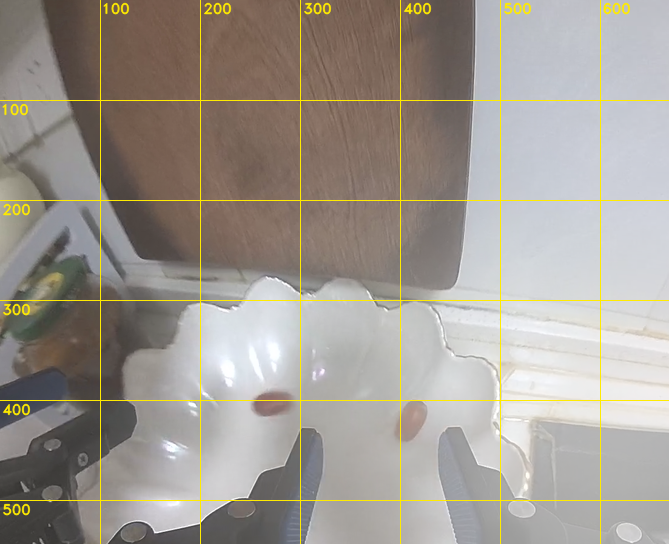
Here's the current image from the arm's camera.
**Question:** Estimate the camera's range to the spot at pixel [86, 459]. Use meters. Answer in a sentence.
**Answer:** It's 0.104 metres away.

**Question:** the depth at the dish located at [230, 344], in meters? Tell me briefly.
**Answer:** About 0.282 metres.

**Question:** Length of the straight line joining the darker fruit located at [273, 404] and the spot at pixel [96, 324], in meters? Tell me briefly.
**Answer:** Looks like 0.149 metres.

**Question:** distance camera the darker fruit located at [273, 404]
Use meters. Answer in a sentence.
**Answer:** Its depth is about 0.265 metres.

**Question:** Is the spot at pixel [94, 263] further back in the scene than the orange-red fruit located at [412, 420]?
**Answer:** yes

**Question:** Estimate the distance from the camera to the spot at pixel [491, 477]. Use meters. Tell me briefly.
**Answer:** Approximately 0.078 metres.

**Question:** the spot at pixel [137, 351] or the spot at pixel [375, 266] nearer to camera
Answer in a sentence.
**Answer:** The spot at pixel [375, 266] is the nearer one.

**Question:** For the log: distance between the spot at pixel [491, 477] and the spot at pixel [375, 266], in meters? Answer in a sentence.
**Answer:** It comes to 0.154 metres.

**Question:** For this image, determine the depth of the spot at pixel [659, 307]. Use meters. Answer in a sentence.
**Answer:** I'd estimate 0.196 metres.

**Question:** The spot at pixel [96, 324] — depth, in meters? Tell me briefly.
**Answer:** Estimated at 0.234 metres.

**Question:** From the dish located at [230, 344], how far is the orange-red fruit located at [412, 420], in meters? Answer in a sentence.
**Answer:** It's about 0.149 metres.

